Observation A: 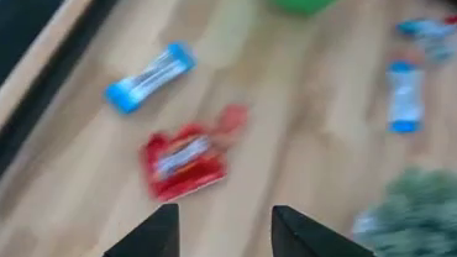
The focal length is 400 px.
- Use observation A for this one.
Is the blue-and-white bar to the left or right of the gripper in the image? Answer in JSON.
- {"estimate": "left"}
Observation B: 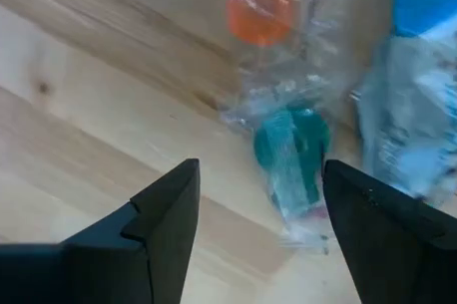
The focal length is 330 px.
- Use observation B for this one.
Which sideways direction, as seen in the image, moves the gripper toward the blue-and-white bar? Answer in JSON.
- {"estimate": "right"}
